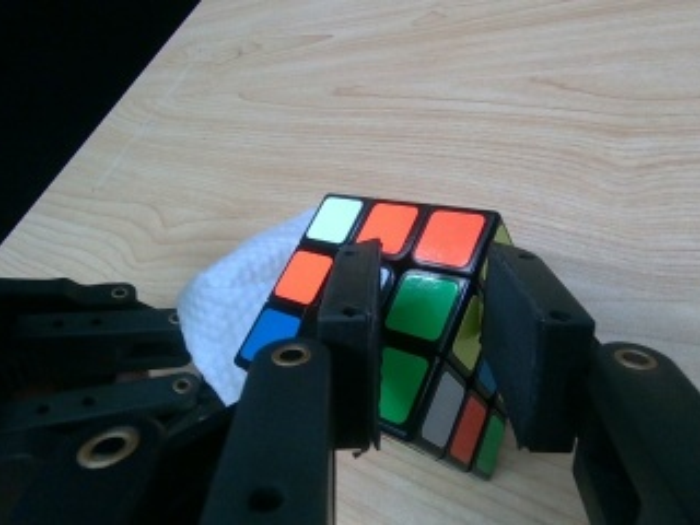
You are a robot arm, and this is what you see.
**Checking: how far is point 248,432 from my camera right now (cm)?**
5.6 cm

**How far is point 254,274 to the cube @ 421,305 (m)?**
0.065 m

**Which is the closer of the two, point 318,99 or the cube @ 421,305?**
the cube @ 421,305

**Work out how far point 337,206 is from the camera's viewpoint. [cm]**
12.3 cm

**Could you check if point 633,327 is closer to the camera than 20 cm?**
yes

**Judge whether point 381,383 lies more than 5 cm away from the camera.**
yes

